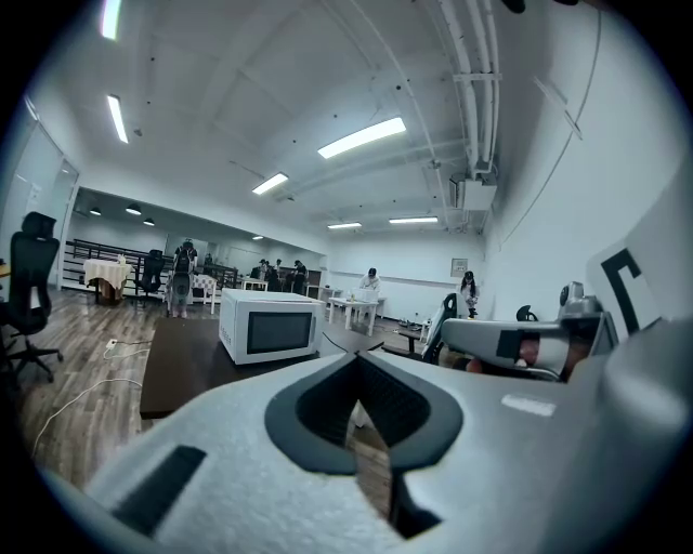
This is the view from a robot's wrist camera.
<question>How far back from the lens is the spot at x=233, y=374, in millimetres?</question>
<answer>459 millimetres</answer>
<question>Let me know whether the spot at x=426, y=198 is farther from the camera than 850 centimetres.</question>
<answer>No</answer>
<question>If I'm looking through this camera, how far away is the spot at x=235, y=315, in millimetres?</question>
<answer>508 millimetres</answer>
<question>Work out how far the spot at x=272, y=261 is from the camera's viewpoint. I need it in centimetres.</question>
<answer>587.4 centimetres</answer>
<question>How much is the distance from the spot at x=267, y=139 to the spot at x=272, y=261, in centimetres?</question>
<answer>422.4 centimetres</answer>
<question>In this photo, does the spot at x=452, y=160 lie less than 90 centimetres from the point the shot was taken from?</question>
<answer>No</answer>
